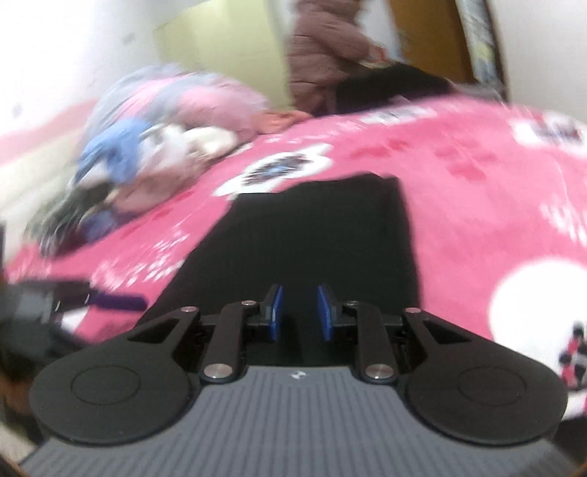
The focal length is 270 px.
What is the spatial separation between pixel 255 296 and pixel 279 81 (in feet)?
7.145

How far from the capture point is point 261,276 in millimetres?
206

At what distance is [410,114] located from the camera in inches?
27.38

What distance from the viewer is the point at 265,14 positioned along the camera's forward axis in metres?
1.666

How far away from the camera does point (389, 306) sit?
156 millimetres

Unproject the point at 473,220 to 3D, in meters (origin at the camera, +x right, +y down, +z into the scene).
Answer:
(0.168, -0.008, 0.226)

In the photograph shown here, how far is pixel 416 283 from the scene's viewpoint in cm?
18.0

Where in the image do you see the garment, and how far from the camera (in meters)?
[319,228], 0.255 meters

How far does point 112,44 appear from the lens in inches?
53.32

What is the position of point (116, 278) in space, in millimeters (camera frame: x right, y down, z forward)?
(-274, 74, 340)

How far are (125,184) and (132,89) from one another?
0.679 meters

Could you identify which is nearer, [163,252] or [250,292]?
[250,292]

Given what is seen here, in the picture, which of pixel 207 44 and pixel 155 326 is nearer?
pixel 155 326

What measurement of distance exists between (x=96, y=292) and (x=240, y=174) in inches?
17.55

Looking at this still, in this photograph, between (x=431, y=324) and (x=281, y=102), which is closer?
(x=431, y=324)

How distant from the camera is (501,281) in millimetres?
153

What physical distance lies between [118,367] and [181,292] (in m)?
0.176

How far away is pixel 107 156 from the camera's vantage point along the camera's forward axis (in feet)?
1.729
